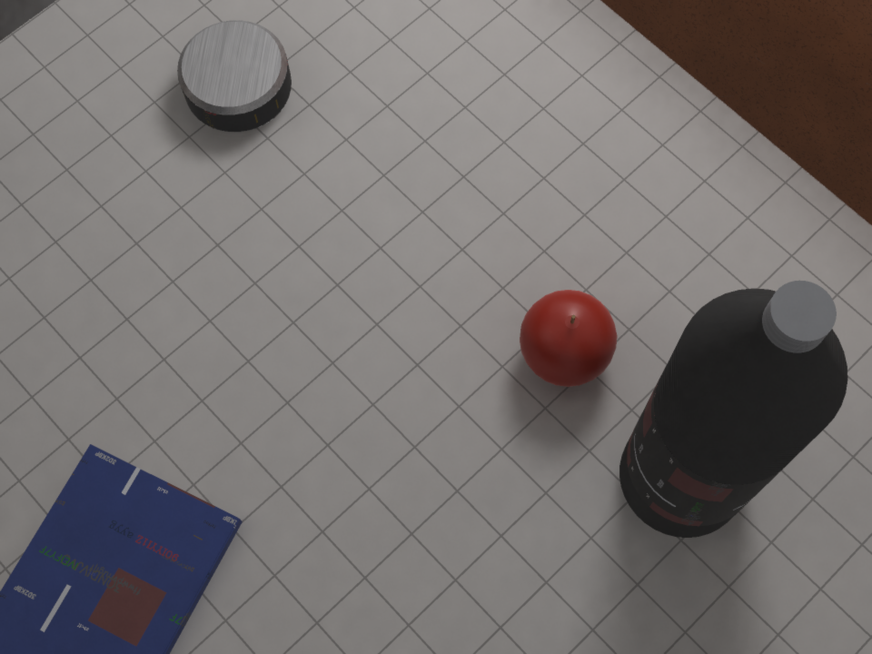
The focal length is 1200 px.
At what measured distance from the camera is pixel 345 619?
2.658 ft

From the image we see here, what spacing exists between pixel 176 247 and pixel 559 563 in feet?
1.207

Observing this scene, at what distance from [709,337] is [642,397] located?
0.260 m

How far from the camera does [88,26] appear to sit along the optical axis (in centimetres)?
98.2

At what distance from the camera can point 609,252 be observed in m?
0.904

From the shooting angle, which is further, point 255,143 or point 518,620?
point 255,143

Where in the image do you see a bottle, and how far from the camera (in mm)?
(734, 406), 599 mm

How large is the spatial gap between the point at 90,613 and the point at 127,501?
78mm

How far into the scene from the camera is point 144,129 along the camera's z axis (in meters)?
0.947

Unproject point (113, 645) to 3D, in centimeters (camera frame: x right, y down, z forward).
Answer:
(-21.3, 21.0, 79.5)

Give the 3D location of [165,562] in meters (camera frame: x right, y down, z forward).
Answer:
(-0.183, 0.159, 0.814)

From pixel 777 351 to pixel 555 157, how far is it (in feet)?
1.312

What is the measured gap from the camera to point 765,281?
0.894 m

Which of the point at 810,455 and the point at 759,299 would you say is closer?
the point at 759,299

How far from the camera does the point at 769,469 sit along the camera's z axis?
25.81 inches

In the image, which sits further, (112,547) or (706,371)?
(112,547)

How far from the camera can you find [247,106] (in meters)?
0.915

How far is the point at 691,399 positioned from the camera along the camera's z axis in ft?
2.024
